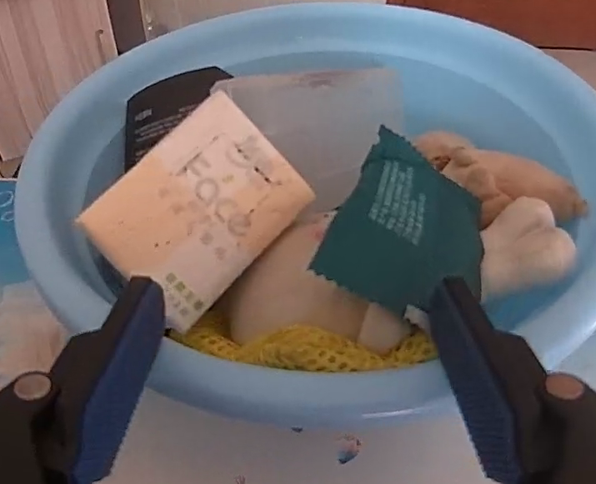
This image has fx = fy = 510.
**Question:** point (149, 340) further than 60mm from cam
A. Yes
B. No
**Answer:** A

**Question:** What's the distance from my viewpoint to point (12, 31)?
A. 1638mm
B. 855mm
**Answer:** B

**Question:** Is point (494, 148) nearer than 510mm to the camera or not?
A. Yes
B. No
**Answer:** A

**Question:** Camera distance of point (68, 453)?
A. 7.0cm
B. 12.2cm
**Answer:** A

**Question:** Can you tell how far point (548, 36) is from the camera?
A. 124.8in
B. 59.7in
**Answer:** B

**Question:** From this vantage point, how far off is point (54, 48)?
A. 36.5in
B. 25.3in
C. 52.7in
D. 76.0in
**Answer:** A

